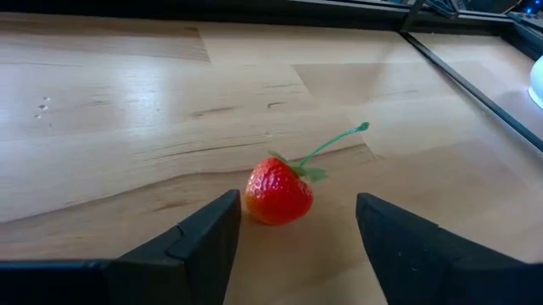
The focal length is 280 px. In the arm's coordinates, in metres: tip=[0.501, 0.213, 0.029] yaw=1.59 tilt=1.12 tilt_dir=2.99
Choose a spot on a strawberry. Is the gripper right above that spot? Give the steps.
Strawberry: pixel (278, 191)
Spot straight below the gripper: (299, 202)
Gap right in the picture: about -0.012 m
Gap up in the picture: about -0.002 m
Picture right, in the arm's axes = (cos(yaw), sin(yaw)) = (cos(1.59), sin(1.59)) = (-0.019, 1.000)
Picture up, in the arm's axes = (-sin(yaw), cos(yaw)) = (-1.000, -0.019)
Move = gap right * picture right + gap up * picture up = -0.012 * (-0.019, 1.000) + (-0.002) * (-1.000, -0.019) = (0.002, -0.012) m
Target = tip + move = (0.501, 0.213) + (0.002, -0.012) = (0.503, 0.201) m
Distance to move = sqrt(0.002^2 + (-0.012)^2) = 0.012 m
Lined up (within 0.02 m)? 0.012 < 0.02, so yes
